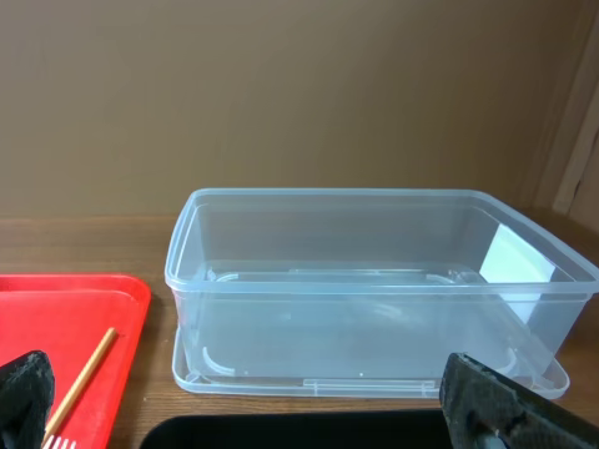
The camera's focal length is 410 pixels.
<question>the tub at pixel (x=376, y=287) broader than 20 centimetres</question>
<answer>Yes</answer>
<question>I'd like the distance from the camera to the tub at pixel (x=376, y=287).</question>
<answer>That's 27.2 centimetres.</answer>
